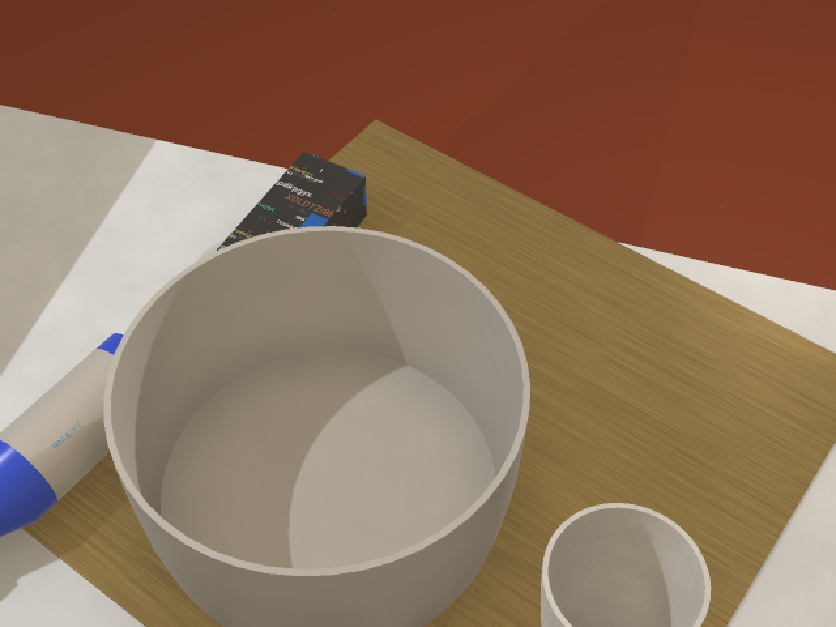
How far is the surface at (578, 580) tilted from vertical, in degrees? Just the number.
7
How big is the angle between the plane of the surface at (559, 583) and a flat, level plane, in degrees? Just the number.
83
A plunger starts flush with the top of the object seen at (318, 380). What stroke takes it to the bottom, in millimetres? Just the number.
107
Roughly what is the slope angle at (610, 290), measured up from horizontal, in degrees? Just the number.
0
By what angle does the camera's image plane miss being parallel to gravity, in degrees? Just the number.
51
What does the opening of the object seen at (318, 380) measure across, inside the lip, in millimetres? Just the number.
212
